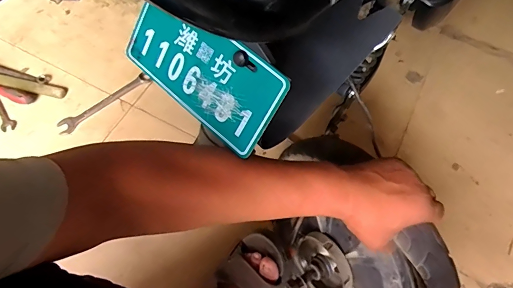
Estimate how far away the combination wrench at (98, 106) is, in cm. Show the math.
Edge pixels: (60, 132), (149, 79)
True size across the line of sight ≈ 24.9 cm
Size in the image = sqrt((149 - 60)^2 + (132 - 79)^2) = 104 px
Focal length ≈ 370 px
Distance = focal length * true size / size in the image = 370 * 24.9 / 104 = 88.6 cm
